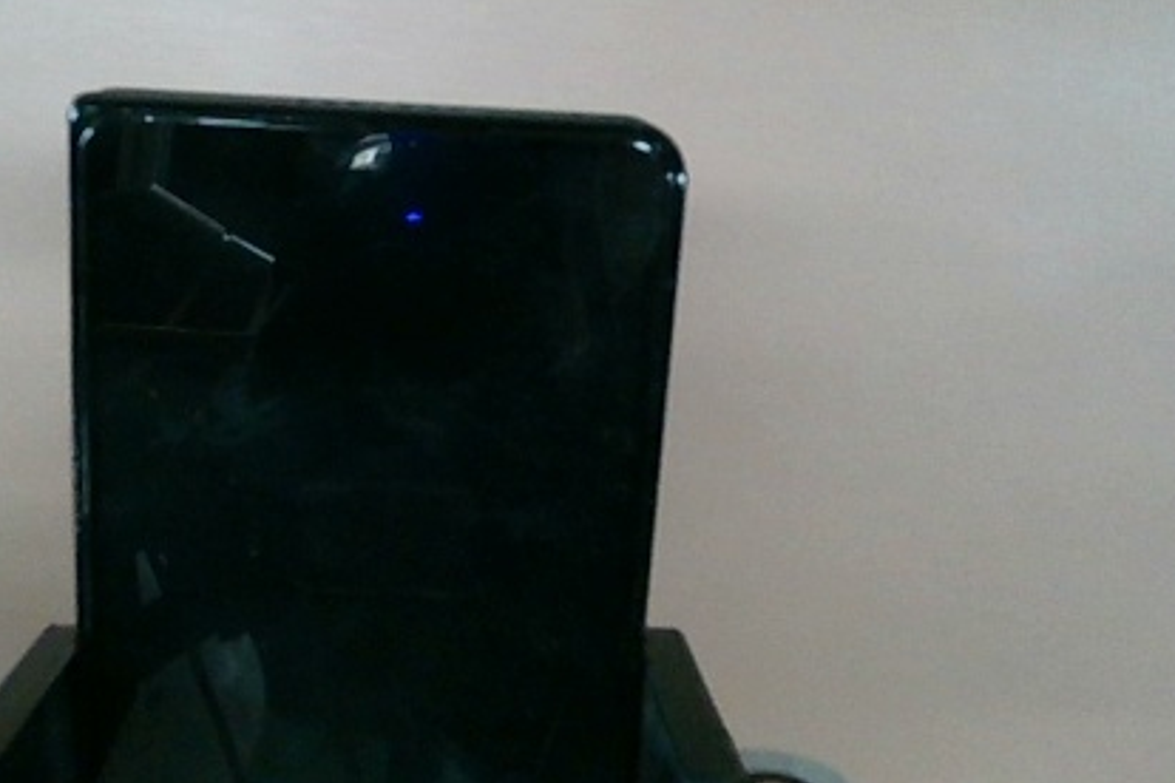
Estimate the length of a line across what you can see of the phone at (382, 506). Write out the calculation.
Real span ≈ 6.9 cm
Edge pixels: (78, 506), (654, 506)
Span in the image = 654 - 78 = 576 px
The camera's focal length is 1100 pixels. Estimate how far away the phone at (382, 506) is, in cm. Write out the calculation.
Distance from the camera = focal length * real span / span in the image = 1100 * 6.9 / 576 = 13.2 cm
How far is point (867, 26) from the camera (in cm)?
34.8
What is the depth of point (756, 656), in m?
0.386
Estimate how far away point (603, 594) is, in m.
0.132
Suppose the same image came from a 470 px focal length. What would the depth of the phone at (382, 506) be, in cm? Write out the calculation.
Distance from the camera = focal length * real span / span in the image = 470 * 6.9 / 576 = 5.6 cm
